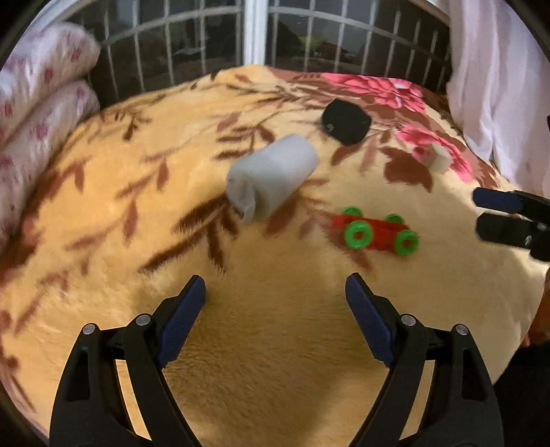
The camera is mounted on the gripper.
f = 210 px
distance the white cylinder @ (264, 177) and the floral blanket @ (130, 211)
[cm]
13.5 centimetres

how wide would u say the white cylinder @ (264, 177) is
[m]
0.044 metres

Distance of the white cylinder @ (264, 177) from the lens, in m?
0.145 metres

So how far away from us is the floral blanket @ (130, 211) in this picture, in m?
0.168 metres

